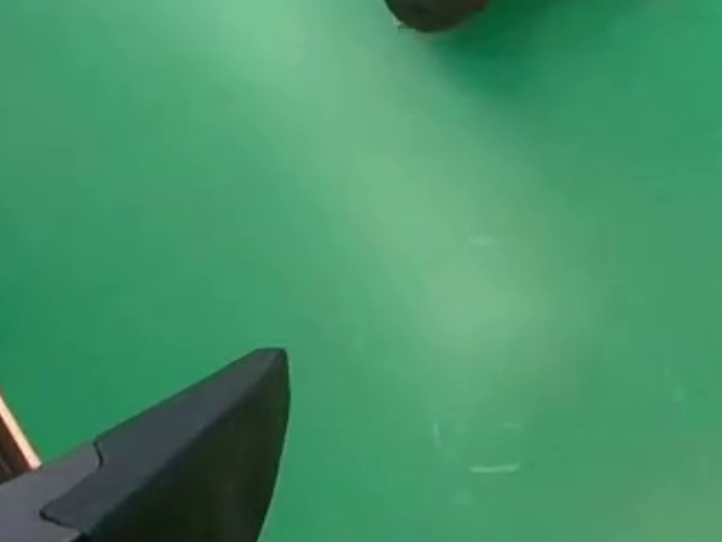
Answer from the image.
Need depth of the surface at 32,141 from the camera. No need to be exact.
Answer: 41 cm
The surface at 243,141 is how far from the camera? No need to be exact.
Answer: 36 cm
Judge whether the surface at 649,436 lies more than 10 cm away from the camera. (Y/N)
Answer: Y
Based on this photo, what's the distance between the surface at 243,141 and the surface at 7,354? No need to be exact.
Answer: 17 cm
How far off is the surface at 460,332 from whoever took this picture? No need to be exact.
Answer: 32 cm
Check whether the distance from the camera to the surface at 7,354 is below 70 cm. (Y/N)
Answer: Y
